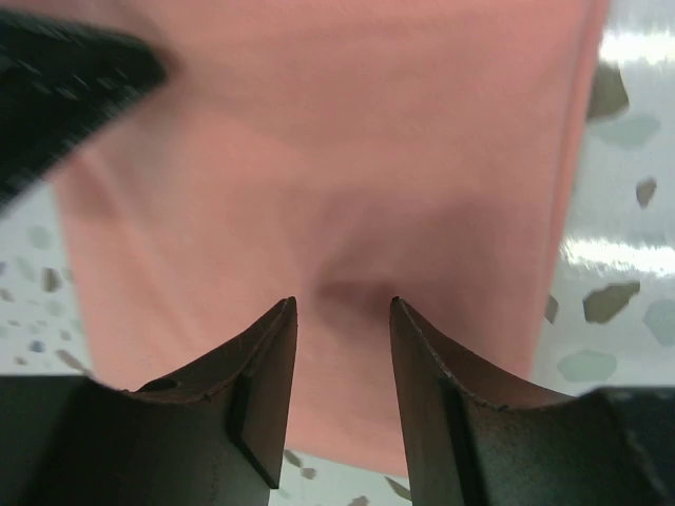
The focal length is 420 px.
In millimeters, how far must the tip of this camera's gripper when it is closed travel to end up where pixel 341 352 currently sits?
37

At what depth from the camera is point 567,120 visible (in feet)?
0.400

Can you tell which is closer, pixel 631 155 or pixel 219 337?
pixel 631 155

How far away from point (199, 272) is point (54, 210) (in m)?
0.103

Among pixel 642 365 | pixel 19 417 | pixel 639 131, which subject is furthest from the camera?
pixel 642 365

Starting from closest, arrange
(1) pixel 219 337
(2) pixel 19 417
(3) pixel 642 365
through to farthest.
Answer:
(2) pixel 19 417, (3) pixel 642 365, (1) pixel 219 337

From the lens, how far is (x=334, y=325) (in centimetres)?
17.4

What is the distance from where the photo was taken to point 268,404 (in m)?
0.095

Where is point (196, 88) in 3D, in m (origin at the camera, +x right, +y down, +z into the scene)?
(-0.055, -0.063, 0.152)

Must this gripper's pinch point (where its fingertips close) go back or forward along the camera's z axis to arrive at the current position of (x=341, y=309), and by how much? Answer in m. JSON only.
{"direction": "forward", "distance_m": 0.020}

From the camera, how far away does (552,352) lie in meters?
0.156

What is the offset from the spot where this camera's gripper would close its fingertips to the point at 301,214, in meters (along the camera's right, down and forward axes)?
(-0.016, -0.035, 0.011)

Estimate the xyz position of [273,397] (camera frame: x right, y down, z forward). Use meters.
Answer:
(-0.018, 0.034, 0.102)

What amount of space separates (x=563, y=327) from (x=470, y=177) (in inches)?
2.66

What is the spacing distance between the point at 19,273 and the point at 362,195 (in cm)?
23.6

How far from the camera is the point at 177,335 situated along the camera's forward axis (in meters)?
0.207

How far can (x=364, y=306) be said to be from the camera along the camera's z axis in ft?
0.545

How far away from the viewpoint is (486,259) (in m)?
0.141

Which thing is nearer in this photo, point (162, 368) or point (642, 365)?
point (642, 365)

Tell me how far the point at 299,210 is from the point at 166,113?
66 mm

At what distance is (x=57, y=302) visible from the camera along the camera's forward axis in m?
0.252

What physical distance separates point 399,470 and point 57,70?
0.205 metres

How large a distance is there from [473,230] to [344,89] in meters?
0.063

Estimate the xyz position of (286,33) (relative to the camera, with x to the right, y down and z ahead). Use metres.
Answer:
(-0.019, -0.073, 0.132)

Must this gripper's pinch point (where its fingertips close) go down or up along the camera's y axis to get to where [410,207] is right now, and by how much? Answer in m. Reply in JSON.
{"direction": "up", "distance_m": 0.036}

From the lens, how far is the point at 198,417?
52mm

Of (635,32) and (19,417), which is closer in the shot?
(19,417)
